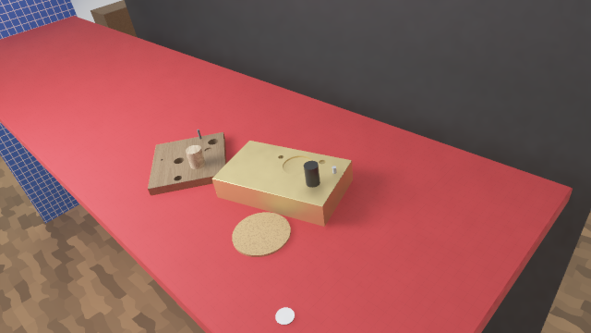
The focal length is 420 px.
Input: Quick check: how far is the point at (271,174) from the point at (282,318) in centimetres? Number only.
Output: 24.3
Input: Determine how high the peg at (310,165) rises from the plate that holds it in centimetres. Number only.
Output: 3.5
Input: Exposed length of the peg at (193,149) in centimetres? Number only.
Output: 3.4
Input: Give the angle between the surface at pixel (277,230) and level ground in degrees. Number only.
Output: 0
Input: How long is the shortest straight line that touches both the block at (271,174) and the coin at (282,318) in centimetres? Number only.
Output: 14.7
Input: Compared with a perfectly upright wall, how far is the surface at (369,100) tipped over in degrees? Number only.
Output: 0
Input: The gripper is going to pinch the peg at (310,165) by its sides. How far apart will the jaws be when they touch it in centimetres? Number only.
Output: 2.2
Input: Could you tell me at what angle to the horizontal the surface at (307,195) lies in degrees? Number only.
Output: 0
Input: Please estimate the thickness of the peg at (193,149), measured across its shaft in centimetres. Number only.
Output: 2.8
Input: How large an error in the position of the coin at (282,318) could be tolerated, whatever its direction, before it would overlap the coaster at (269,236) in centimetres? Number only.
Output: 9.2
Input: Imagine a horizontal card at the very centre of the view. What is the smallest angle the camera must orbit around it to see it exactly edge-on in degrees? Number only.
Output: 37
